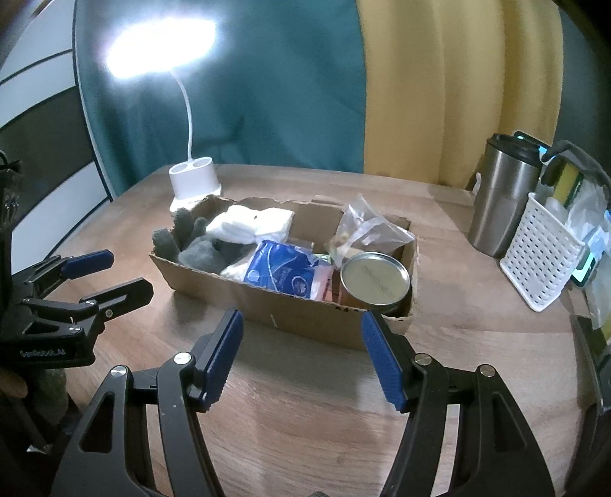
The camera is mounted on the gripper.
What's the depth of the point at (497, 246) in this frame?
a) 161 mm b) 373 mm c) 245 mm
c) 245 mm
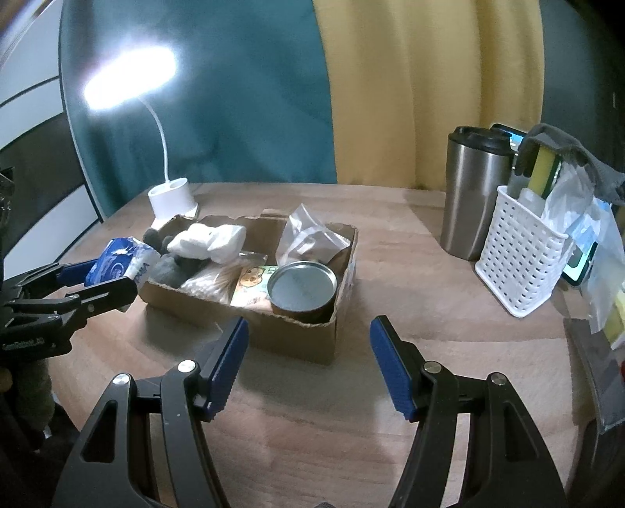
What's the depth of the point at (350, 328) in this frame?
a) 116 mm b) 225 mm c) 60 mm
b) 225 mm
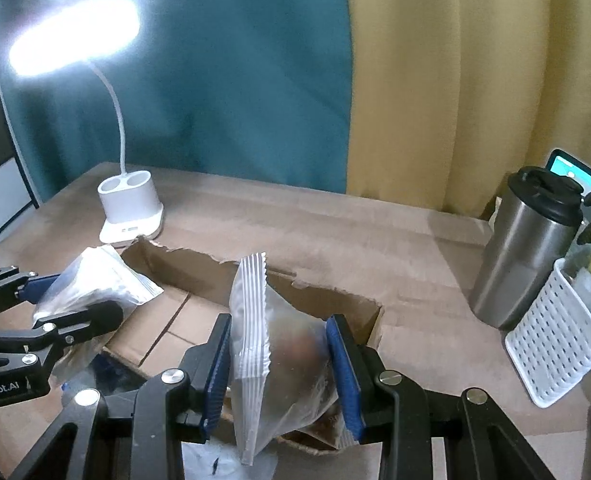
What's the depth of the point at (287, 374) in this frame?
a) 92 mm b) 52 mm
a) 92 mm
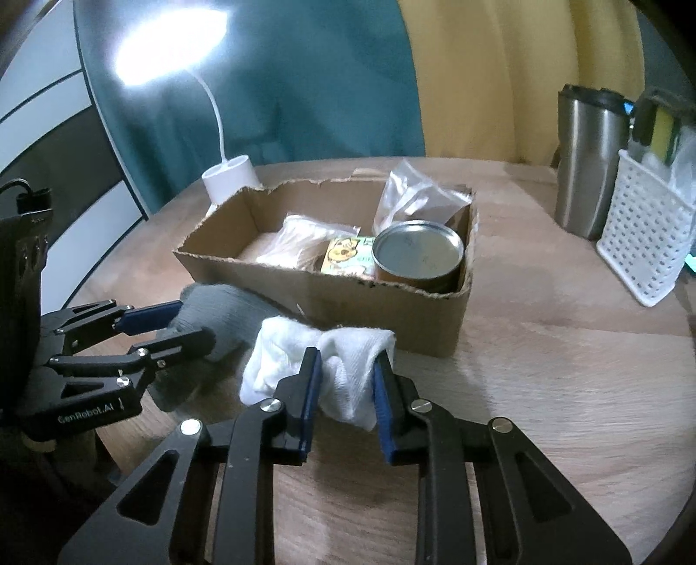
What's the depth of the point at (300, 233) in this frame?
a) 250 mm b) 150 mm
a) 250 mm
